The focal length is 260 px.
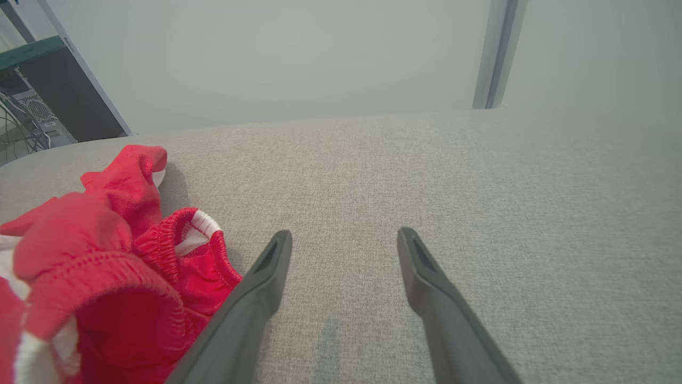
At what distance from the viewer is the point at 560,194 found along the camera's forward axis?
19.6 centimetres

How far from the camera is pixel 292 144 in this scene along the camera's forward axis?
0.30m

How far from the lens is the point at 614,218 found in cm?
17.5

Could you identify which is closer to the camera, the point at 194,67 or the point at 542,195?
the point at 542,195

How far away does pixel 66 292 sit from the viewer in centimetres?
7.3

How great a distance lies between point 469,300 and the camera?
0.479 feet

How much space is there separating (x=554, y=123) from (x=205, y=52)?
682 mm

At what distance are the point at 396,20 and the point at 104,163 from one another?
0.55m

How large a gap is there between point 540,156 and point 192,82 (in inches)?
29.10

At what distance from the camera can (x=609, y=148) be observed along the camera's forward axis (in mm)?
236

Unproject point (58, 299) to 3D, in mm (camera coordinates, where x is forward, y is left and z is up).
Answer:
(71, 80, -24)

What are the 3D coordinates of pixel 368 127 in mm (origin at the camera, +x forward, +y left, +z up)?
(323, -35, 106)

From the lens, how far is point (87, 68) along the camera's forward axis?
64.3 cm

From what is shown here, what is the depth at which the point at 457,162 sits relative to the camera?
23.8 centimetres

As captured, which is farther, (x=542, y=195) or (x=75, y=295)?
(x=542, y=195)

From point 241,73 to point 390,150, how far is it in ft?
1.72

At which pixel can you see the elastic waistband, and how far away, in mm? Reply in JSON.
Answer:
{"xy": [176, 239], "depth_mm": 158}

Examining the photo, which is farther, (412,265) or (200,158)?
(200,158)

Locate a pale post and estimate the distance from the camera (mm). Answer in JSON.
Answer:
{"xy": [497, 53], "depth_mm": 520}
